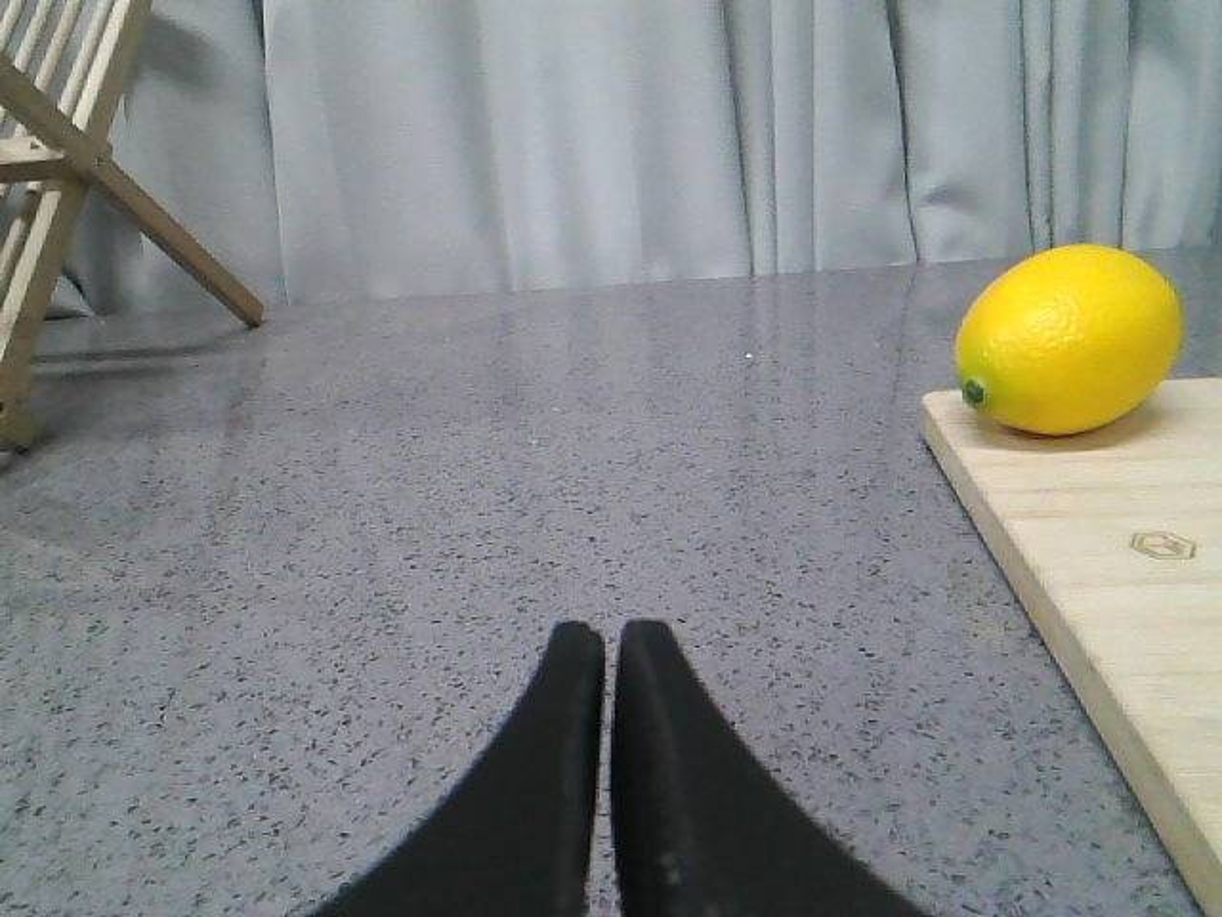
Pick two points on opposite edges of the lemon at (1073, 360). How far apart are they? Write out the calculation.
Real span ~ 6.7 cm
Opposite edges: (1051, 248), (1087, 428)
Span in the image = sqrt((1087 - 1051)**2 + (428 - 248)**2) = 184 px
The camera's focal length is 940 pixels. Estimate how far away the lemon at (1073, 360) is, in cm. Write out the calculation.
Distance from the camera = focal length * real span / span in the image = 940 * 6.7 / 184 = 34.2 cm
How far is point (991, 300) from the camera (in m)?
0.34
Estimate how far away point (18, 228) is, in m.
0.52
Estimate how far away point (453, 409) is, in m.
0.50
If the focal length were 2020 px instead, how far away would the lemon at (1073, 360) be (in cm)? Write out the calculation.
Distance from the camera = focal length * real span / span in the image = 2020 * 6.7 / 184 = 73.6 cm
